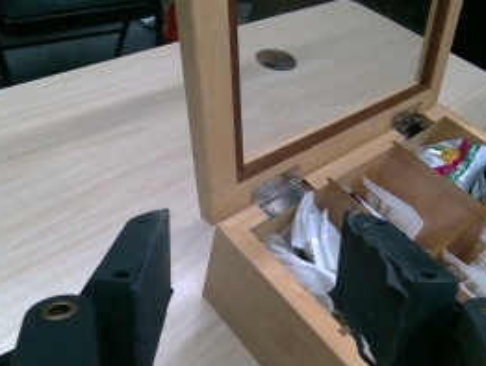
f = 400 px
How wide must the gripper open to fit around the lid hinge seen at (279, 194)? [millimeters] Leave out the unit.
19
